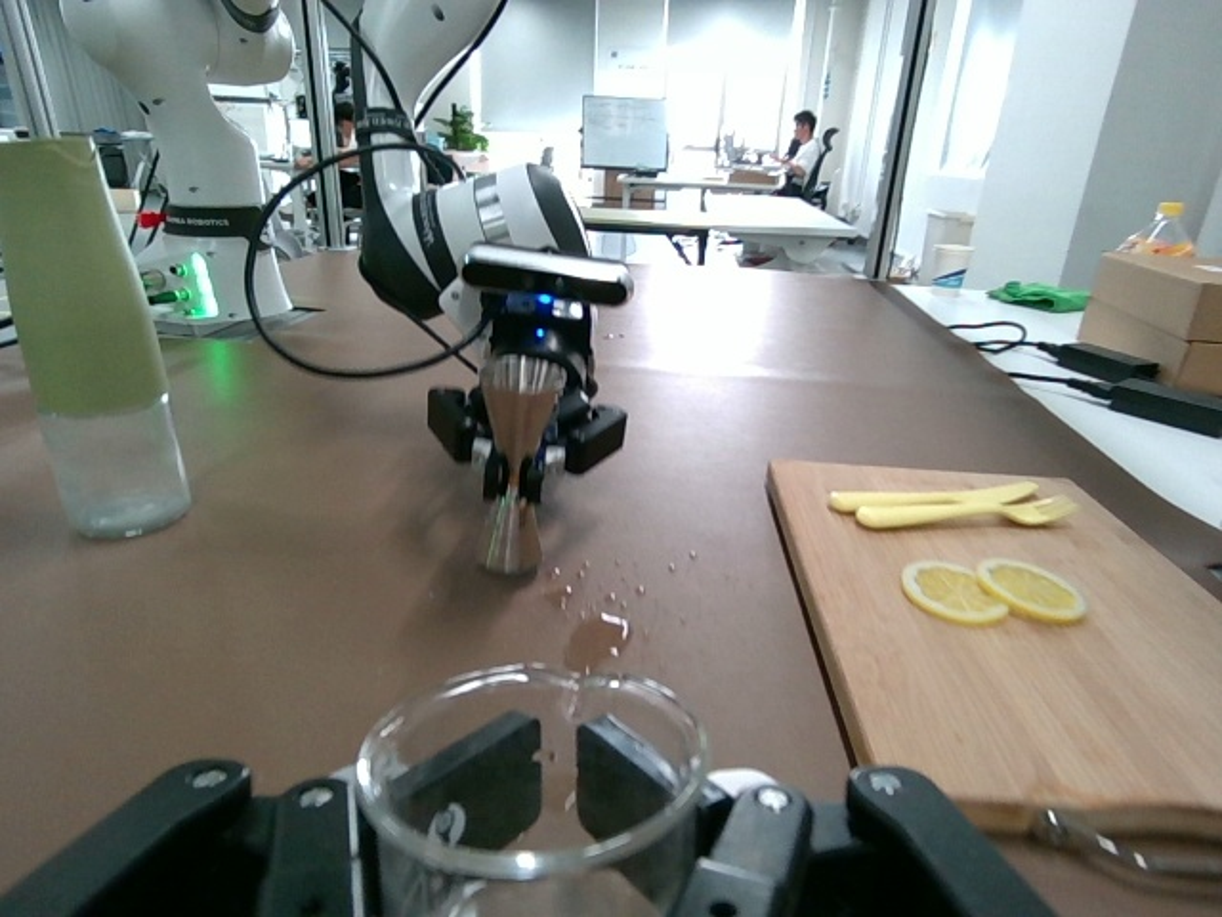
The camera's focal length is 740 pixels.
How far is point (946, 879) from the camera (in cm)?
8.5
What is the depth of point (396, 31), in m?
0.564
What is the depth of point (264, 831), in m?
0.104
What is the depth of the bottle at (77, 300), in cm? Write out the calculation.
Real size ≈ 23.2 cm
Edge pixels: (36, 140), (137, 533)
Size in the image = √((137 - 36)² + (533 - 140)²) = 406 px
Distance = focal length × real size / size in the image = 740 × 23.2 / 406 = 42.3 cm
